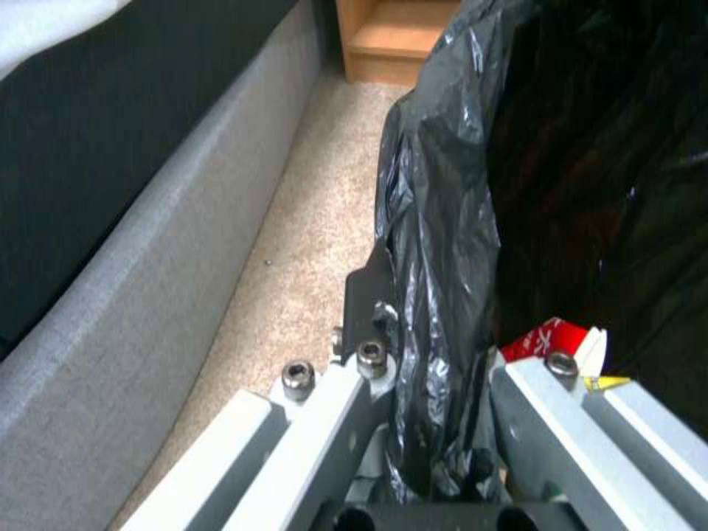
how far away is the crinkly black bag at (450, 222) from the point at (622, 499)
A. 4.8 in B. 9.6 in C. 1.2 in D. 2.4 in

D

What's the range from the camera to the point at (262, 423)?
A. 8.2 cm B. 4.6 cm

A

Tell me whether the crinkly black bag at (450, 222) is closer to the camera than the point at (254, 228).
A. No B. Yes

B

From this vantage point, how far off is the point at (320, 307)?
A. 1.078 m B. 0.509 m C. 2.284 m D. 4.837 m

B

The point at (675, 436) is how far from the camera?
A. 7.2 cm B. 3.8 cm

A

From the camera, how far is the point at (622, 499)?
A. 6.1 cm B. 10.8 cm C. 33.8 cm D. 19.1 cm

A

